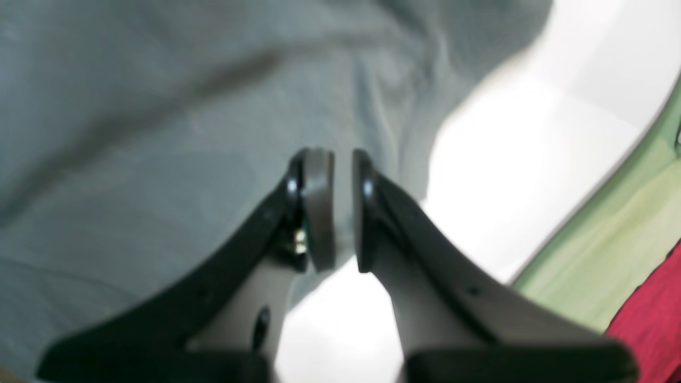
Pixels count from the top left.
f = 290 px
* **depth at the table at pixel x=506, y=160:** 22 cm.
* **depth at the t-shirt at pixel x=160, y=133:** 14 cm.
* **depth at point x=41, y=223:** 14 cm.
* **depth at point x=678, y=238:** 33 cm.
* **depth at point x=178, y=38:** 13 cm.
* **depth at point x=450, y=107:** 19 cm.
